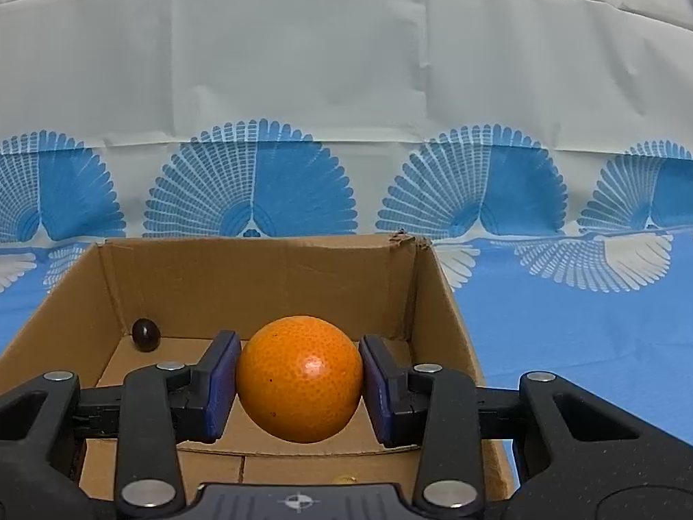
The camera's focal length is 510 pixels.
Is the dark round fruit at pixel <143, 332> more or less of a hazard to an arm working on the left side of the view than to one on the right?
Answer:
more
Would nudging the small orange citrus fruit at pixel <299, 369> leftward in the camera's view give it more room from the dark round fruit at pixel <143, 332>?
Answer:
no
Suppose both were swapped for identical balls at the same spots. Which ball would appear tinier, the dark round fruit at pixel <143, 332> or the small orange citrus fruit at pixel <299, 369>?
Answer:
the dark round fruit
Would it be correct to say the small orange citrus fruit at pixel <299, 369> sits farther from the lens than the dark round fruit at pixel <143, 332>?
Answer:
no
